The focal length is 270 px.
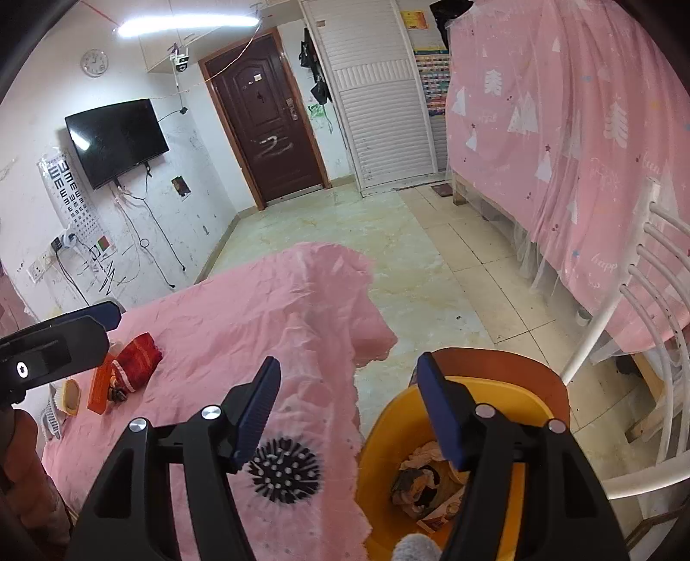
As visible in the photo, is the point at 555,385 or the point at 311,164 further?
the point at 311,164

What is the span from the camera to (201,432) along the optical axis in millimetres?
63

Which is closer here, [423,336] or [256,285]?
[256,285]

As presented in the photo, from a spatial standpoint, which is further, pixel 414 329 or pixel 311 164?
pixel 311 164

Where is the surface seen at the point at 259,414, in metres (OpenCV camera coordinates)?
(-0.032, 0.045, 0.088)

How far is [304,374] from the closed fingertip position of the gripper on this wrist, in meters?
0.092

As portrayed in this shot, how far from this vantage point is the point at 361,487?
0.217m

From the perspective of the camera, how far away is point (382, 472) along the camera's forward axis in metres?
0.298

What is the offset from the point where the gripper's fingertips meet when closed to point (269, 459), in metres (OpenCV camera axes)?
(-0.055, 0.079, 0.024)

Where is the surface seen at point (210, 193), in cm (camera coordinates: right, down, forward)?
(-141.2, -104.4, 236.1)

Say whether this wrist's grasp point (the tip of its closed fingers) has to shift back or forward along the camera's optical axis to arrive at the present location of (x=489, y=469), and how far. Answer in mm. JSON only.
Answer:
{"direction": "back", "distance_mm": 80}

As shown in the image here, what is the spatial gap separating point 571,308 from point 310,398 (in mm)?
1202

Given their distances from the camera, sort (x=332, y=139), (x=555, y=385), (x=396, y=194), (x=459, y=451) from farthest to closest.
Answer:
(x=332, y=139) > (x=396, y=194) > (x=555, y=385) > (x=459, y=451)

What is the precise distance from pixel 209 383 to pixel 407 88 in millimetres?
2449

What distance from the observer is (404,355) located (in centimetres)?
107.3

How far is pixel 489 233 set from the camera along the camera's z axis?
1.500 m

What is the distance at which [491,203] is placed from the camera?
1340 millimetres

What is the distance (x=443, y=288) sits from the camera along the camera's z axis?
1282 millimetres

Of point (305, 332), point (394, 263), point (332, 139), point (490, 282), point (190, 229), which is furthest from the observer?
point (332, 139)

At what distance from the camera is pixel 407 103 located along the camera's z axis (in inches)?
70.98

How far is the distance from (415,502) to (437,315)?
0.943m

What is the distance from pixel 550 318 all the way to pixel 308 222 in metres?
2.014

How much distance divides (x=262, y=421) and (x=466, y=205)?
6.926 ft

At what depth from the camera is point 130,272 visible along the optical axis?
119.9cm

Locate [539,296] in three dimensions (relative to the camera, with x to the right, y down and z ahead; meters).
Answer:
(0.932, 0.012, 1.025)

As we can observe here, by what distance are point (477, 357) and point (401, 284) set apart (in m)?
0.886

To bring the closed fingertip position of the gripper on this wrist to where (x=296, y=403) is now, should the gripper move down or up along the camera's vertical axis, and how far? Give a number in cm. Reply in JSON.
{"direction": "down", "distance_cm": 4.8}
